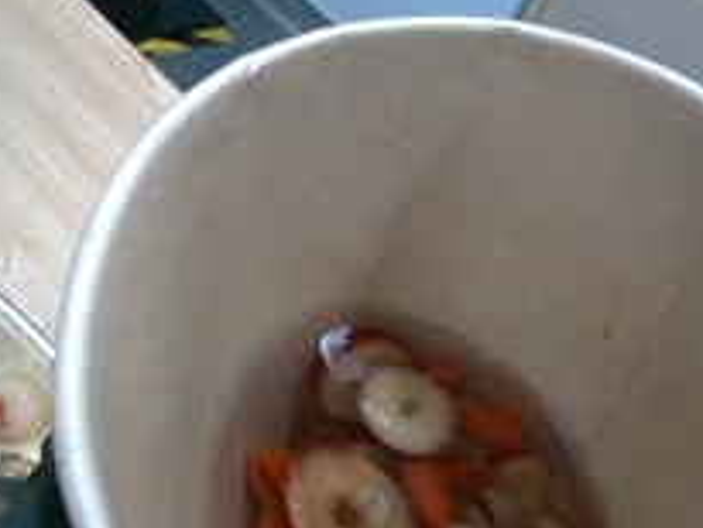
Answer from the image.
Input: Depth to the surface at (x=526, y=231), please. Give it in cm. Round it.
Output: 12 centimeters
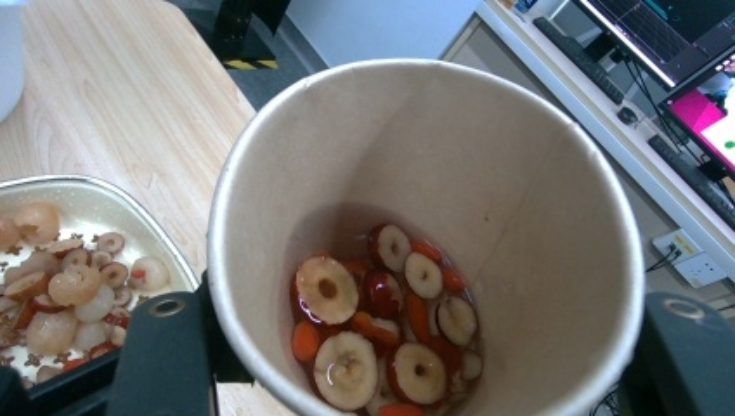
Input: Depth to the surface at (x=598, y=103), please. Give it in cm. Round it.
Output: 118 centimeters
